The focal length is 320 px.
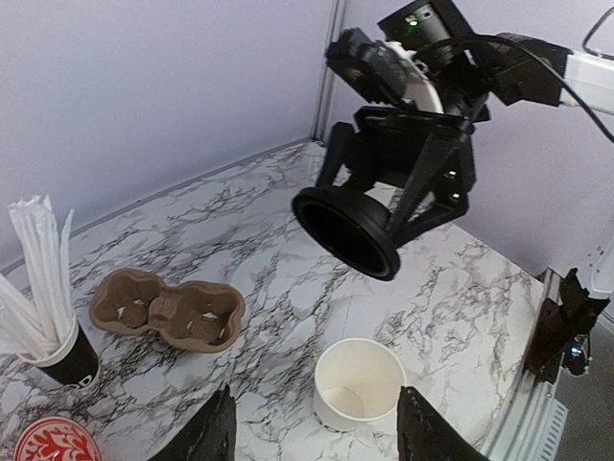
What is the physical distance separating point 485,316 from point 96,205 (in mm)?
751

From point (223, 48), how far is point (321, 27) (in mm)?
295

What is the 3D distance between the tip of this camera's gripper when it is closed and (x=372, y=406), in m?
0.283

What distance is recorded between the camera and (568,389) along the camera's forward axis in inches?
15.39

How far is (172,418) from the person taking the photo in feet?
1.033

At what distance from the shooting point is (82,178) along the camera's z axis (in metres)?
0.487

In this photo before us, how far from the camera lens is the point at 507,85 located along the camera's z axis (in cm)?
21.6

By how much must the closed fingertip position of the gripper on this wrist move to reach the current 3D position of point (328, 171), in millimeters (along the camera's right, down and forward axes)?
(11, -103, 152)

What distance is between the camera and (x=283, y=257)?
0.534 metres

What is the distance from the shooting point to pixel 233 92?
646 millimetres

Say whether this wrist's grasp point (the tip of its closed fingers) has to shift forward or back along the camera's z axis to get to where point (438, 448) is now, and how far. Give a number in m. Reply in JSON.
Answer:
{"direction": "back", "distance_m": 0.034}

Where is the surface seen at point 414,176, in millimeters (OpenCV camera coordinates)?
(64, -38, 195)

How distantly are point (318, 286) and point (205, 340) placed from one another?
19.0 centimetres

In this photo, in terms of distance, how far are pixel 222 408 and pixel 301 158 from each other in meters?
0.753

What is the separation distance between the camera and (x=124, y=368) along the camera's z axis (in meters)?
0.347

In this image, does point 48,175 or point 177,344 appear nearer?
point 177,344

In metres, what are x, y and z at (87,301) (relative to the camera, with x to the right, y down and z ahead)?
(-0.344, 0.097, 0.405)

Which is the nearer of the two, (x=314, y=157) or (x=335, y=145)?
(x=335, y=145)

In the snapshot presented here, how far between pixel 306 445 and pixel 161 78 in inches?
24.57

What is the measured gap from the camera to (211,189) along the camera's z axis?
64.9 centimetres

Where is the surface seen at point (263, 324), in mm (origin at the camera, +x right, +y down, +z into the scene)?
(-69, 120, 435)

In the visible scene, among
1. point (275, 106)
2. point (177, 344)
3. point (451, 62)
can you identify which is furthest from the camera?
point (275, 106)

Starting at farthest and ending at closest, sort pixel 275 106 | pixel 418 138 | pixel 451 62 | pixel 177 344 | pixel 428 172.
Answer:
pixel 275 106 > pixel 177 344 > pixel 451 62 > pixel 418 138 > pixel 428 172

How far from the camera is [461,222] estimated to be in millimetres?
744

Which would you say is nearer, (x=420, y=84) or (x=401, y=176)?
(x=420, y=84)

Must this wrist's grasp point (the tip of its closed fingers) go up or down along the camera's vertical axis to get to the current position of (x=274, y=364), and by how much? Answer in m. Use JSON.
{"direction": "down", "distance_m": 0.110}

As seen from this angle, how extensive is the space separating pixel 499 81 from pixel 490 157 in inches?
18.94
